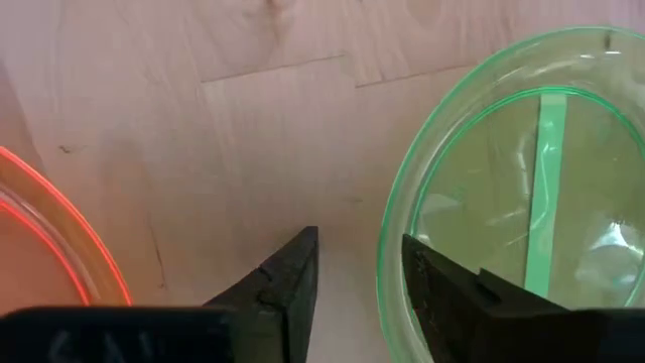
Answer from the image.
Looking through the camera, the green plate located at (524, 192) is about 12.0 cm away.
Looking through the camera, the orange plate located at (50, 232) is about 8.9 cm away.
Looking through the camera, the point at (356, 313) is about 11.4 cm away.
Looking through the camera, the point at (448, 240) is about 11.5 cm away.
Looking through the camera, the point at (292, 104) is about 10.0 cm away.
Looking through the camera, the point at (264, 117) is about 10.1 cm away.
